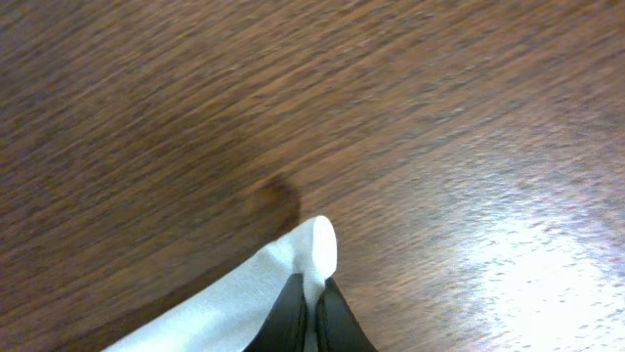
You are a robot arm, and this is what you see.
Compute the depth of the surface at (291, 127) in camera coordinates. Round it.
From the lens, the surface at (291, 127) is about 9 centimeters away.

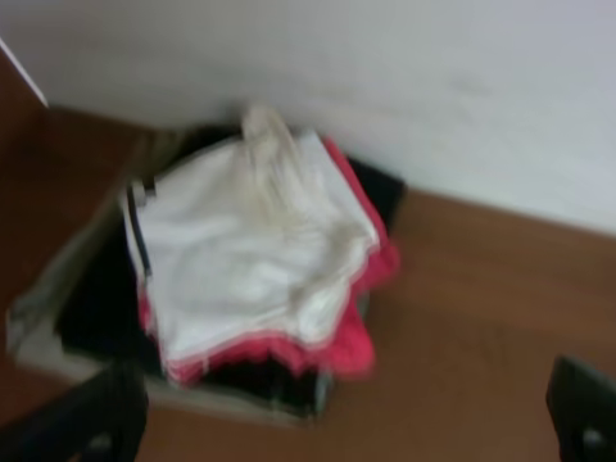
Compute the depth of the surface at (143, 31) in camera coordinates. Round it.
From the lens, the surface at (143, 31) is about 45 centimeters away.

